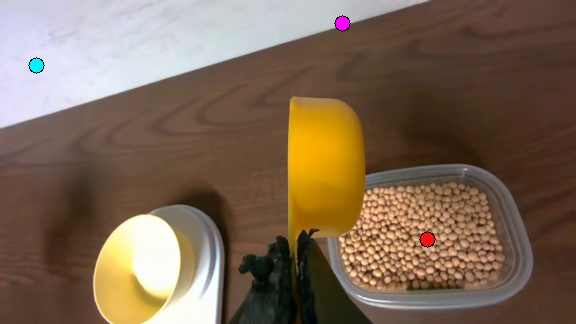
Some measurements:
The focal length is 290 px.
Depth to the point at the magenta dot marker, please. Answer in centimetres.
About 46.2 cm from the camera.
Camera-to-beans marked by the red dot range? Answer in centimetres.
It's roughly 27.4 cm from the lens.
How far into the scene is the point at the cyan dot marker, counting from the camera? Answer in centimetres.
It's about 50.7 cm away.
